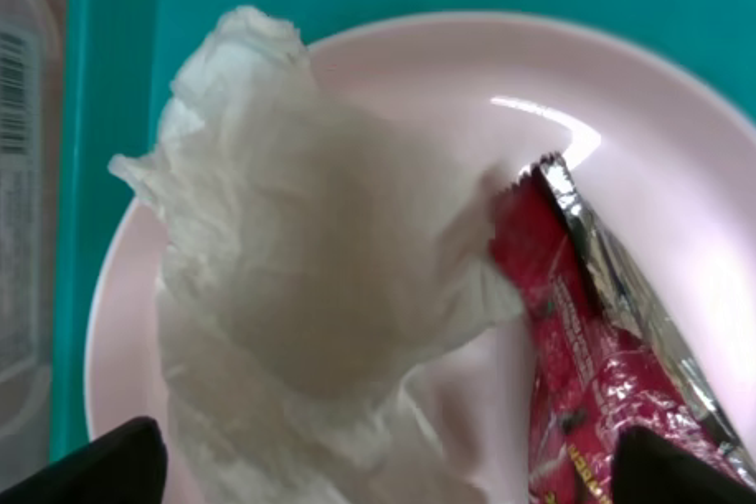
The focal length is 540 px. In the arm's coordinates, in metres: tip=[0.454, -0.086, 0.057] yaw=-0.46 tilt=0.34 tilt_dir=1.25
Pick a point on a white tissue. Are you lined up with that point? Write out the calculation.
White tissue: pixel (332, 283)
Where the gripper would land: (395, 377)
Gap right in the picture ~ -0.015 m
Gap up in the picture ~ 0.024 m
Picture right, in the arm's axes = (cos(yaw), sin(yaw)) = (cos(-0.46), sin(-0.46)) = (0.896, -0.444)
Picture up, in the arm's axes = (-sin(yaw), cos(yaw)) = (0.444, 0.896)
Move = gap right * picture right + gap up * picture up = -0.015 * (0.896, -0.444) + 0.024 * (0.444, 0.896) = (-0.003, 0.028) m
Target = tip + move = (0.454, -0.086) + (-0.003, 0.028) = (0.451, -0.058) m
Distance to move = sqrt((-0.003)**2 + 0.028**2) = 0.028 m
Lined up (within 0.02 m)? 0.028 >= 0.02, so no
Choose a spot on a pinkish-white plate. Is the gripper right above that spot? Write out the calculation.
Pinkish-white plate: pixel (519, 85)
Where the gripper would land: (395, 377)
Gap right in the picture ~ 0.029 m
Gap up in the picture ~ 0.071 m
Picture right, in the arm's axes = (cos(yaw), sin(yaw)) = (cos(-0.46), sin(-0.46)) = (0.896, -0.444)
Picture up, in the arm's axes = (-sin(yaw), cos(yaw)) = (0.444, 0.896)
Move = gap right * picture right + gap up * picture up = 0.029 * (0.896, -0.444) + 0.071 * (0.444, 0.896) = (0.058, 0.051) m
Target = tip + move = (0.454, -0.086) + (0.058, 0.051) = (0.512, -0.035) m
Distance to move = sqrt(0.058**2 + 0.051**2) = 0.077 m
Lined up (within 0.02 m)? 0.077 >= 0.02, so no
